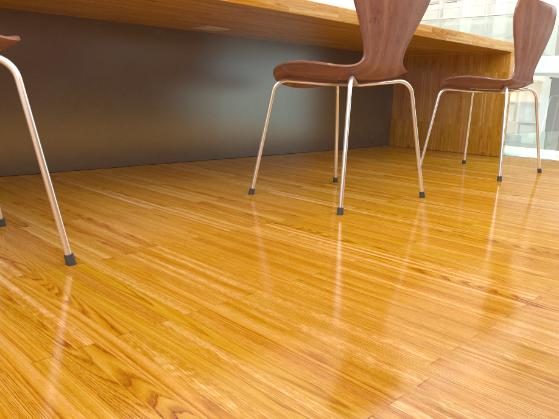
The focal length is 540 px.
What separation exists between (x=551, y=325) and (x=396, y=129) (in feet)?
9.05

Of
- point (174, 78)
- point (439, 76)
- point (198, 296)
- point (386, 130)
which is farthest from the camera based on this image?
point (386, 130)

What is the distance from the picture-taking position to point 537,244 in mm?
1196

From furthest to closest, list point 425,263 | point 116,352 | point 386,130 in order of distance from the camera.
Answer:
1. point 386,130
2. point 425,263
3. point 116,352

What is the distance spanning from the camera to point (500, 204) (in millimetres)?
1643

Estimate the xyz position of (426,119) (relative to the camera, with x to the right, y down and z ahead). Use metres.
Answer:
(0.89, -0.54, 3.25)

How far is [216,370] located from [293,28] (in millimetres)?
1732

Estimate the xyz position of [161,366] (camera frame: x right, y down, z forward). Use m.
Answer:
(-0.14, 0.18, 0.63)

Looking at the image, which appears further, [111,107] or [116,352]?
[111,107]

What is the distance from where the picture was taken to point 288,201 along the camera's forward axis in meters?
1.59

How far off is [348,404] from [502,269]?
0.58 metres

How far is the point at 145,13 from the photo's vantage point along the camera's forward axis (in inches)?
71.8

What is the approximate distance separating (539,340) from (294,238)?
0.58m

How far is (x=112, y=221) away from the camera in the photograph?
129 centimetres

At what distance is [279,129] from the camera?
276 centimetres

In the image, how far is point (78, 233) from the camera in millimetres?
1180

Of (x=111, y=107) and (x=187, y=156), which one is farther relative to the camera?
(x=187, y=156)

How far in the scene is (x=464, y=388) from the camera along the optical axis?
591mm

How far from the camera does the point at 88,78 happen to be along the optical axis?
6.66ft

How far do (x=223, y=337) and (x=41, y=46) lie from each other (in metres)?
1.59

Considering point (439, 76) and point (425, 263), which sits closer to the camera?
point (425, 263)

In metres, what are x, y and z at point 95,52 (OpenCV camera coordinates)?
(-0.69, -0.59, 2.03)

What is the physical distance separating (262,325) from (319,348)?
98 mm
